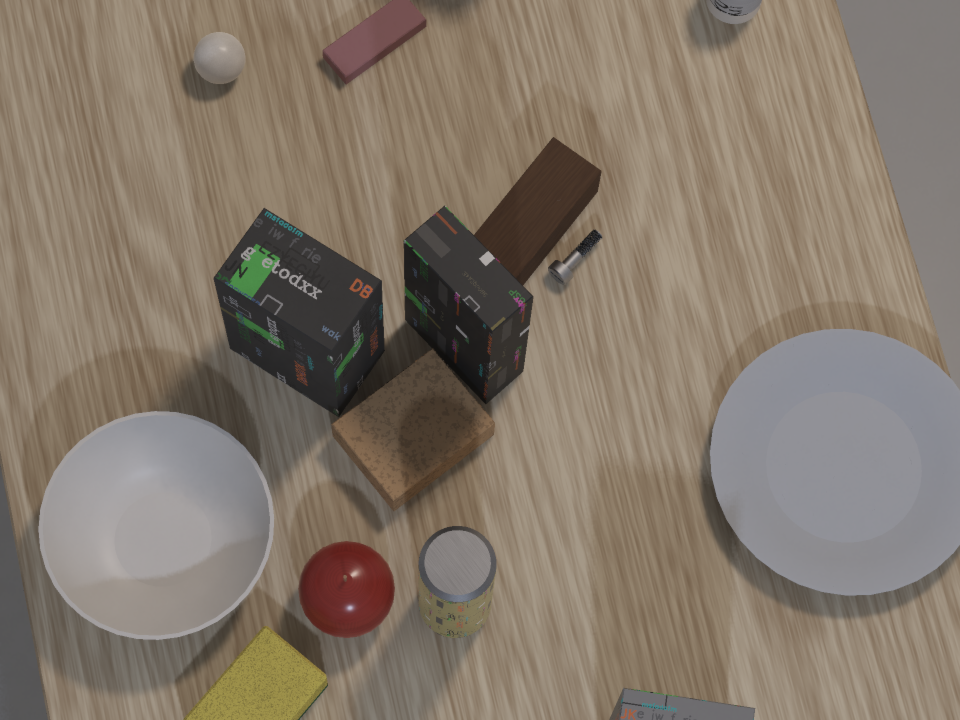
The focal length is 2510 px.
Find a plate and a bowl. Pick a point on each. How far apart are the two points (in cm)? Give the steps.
Plate: at (841, 461), depth ≈ 186.6 cm
Bowl: at (156, 525), depth ≈ 184.0 cm
Gap across the image ≈ 50.7 cm
Depth gap = 186.6 − 184.0 = 2.6 cm
Straight-line distance = √(gap across the image² + depth gap²) = √(50.7² + 2.6²) = 50.8 cm
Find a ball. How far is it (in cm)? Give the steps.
Location: (219, 58)
Edge pixels: (193, 58), (244, 58)
Apparent size = 244 − 193 = 51 px
Actual size ≈ 3.9 cm
Distance from the camera = focal length × actual size / apparent size = 2510 × 3.9 / 51 = 191.9 cm
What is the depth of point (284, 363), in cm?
182.5
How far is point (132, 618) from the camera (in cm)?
179.9
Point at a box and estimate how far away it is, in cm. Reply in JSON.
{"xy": [301, 311], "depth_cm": 172.5}
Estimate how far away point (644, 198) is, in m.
1.93
